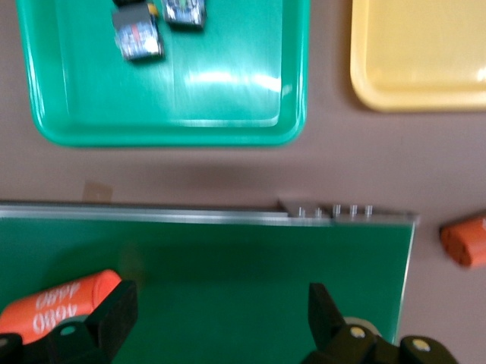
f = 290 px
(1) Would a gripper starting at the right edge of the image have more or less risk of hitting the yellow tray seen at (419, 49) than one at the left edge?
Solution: More.
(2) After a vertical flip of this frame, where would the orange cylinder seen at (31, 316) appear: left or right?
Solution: Left.
